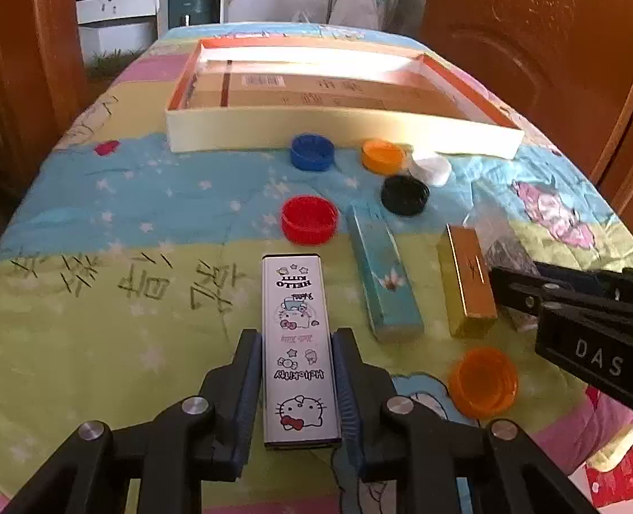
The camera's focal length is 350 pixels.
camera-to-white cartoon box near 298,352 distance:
0.12 meters
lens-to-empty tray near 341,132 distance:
0.24 meters
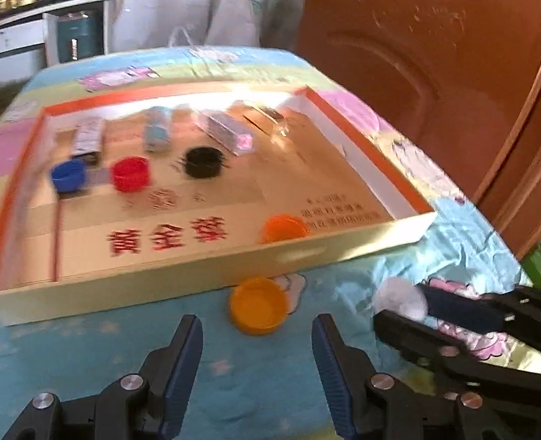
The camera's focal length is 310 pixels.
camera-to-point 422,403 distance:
0.07 meters
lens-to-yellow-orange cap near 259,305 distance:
0.16 meters
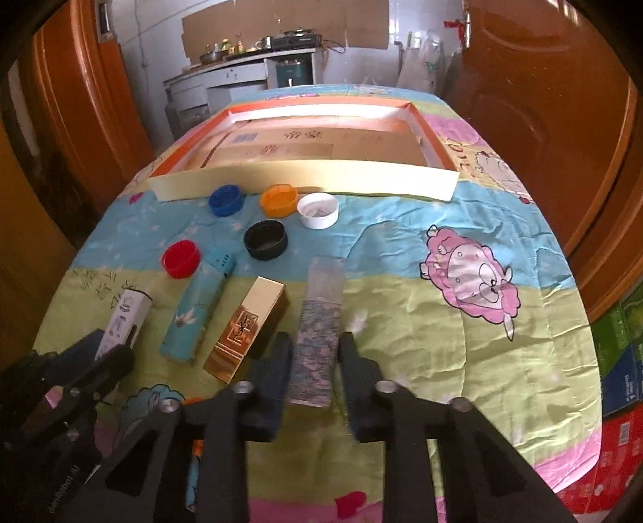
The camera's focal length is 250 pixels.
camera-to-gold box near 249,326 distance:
0.12 meters
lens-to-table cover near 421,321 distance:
0.13 meters
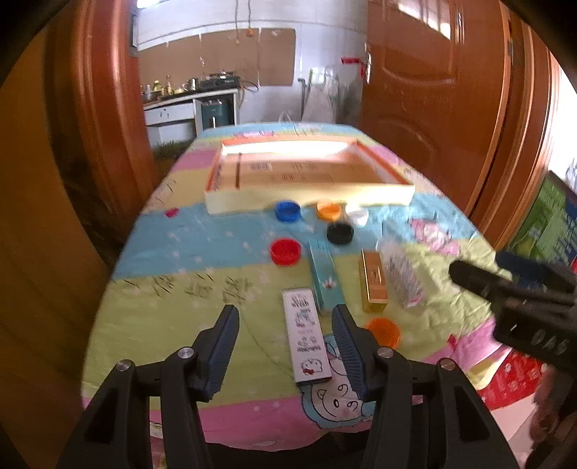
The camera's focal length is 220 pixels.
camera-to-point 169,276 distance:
0.20 meters
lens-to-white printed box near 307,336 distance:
0.15 meters
